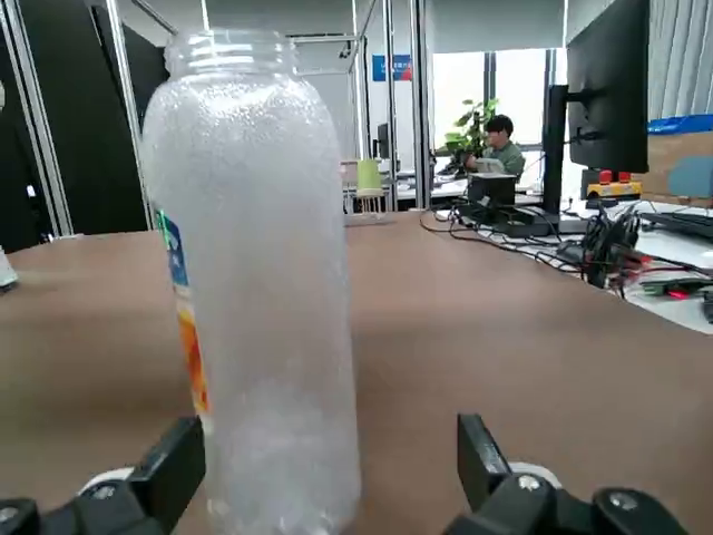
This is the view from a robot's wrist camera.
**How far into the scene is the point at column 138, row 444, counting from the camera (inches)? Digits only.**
12.2

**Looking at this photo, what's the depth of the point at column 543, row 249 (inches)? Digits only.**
31.6

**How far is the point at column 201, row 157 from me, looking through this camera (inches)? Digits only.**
6.3

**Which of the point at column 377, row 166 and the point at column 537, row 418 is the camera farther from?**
point at column 377, row 166

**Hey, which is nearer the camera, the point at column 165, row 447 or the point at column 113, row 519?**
point at column 113, row 519

